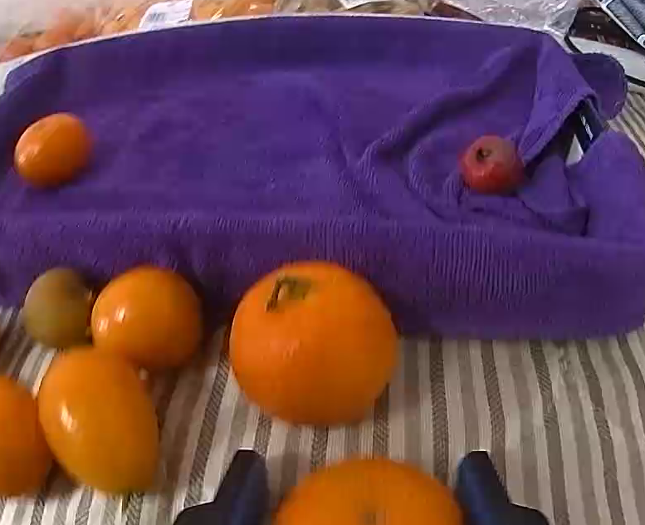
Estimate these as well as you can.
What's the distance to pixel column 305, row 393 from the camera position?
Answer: 11.5 centimetres
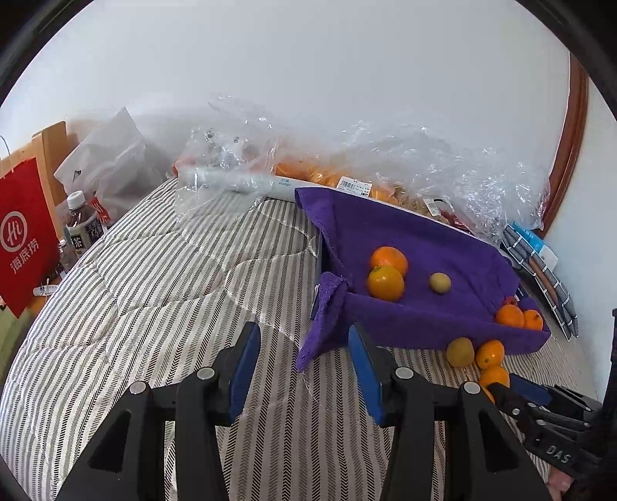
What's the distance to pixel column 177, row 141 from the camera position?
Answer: 41.7 centimetres
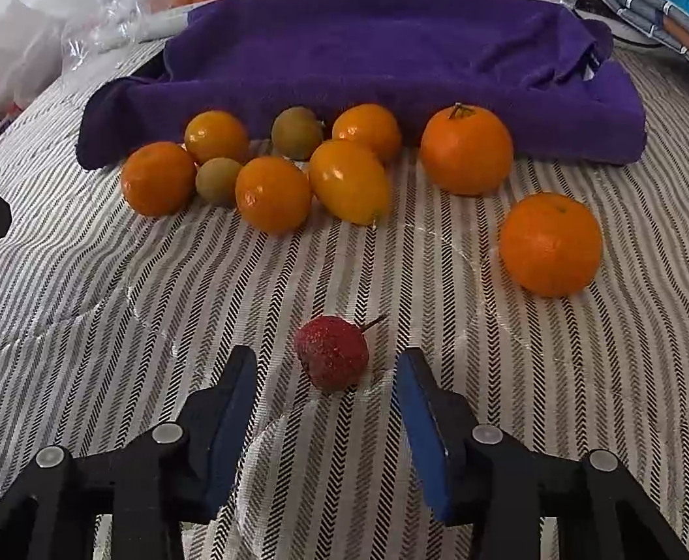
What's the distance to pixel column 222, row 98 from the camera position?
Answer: 20.2 centimetres
